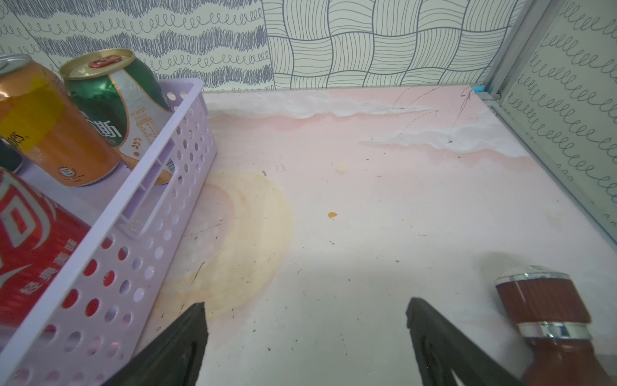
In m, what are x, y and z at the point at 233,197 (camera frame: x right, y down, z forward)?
(-0.078, 0.009, 0.235)

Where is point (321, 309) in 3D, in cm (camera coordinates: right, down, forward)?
(1.2, 8.4, 16.2)

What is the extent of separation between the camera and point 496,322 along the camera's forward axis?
0.151m

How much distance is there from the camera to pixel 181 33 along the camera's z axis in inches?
14.18

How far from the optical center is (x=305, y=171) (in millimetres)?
253

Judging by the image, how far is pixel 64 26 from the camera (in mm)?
363

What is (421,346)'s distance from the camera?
86 millimetres

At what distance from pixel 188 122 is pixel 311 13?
0.263 m

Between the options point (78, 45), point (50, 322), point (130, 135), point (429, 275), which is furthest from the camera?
point (78, 45)

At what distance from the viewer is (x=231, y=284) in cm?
17.8

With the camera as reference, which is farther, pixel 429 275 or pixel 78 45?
pixel 78 45

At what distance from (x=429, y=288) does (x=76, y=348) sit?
0.220 metres

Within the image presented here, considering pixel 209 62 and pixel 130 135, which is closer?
pixel 130 135

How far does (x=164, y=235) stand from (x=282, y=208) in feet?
0.347

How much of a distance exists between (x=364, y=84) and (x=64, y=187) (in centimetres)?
46.7

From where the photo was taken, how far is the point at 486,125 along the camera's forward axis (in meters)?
0.289

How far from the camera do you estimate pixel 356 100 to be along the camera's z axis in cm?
34.6

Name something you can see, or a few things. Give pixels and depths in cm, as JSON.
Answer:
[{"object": "brown bottle", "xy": [547, 311], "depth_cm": 12.7}]
